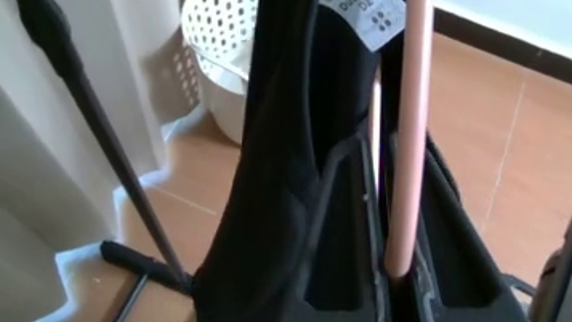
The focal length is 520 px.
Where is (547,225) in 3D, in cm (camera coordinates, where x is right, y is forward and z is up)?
(67.6, 127.8, -16.6)

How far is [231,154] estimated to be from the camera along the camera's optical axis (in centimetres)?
144.3

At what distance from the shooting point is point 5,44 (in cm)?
74.1

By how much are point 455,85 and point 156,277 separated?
98.4 centimetres

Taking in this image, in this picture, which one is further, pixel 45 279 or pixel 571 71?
pixel 571 71

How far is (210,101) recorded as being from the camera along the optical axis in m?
1.324

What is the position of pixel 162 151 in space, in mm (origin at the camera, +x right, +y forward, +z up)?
(-299, 1321, 23)

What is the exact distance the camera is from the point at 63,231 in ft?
3.695

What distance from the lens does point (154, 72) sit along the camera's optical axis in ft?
3.627

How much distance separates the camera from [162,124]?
1.255 metres

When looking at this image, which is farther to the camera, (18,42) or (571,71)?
(571,71)

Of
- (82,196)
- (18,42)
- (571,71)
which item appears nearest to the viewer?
(18,42)

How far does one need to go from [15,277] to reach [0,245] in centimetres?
8.3

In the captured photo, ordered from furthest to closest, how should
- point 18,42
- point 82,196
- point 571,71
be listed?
point 571,71 > point 82,196 > point 18,42

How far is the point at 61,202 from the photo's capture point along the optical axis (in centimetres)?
103.4

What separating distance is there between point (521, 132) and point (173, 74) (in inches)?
37.47

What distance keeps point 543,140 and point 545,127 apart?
0.152ft

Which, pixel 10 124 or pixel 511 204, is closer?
pixel 10 124

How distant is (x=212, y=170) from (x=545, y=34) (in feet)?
3.378

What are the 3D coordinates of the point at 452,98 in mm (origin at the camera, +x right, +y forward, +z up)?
(489, 1487, 184)

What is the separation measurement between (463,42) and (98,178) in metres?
1.136

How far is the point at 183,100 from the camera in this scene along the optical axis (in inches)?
49.61

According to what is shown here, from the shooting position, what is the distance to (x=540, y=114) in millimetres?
1452
